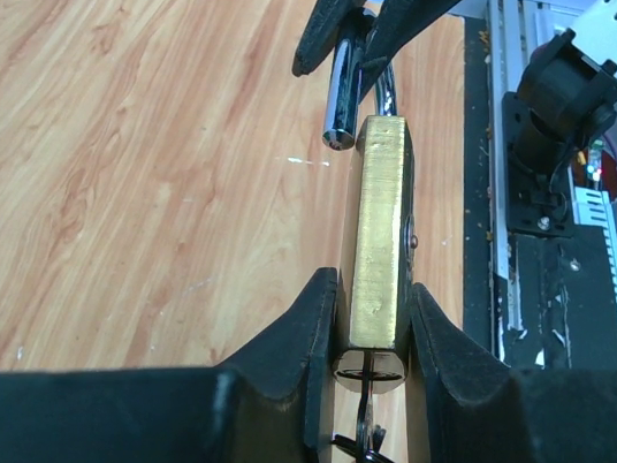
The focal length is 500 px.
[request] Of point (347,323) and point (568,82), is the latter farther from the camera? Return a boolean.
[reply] true
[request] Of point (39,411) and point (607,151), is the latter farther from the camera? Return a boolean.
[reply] true
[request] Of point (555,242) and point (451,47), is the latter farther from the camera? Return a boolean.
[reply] true
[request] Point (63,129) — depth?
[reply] approximately 53.8 cm
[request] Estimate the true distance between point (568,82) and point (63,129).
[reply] approximately 48.9 cm
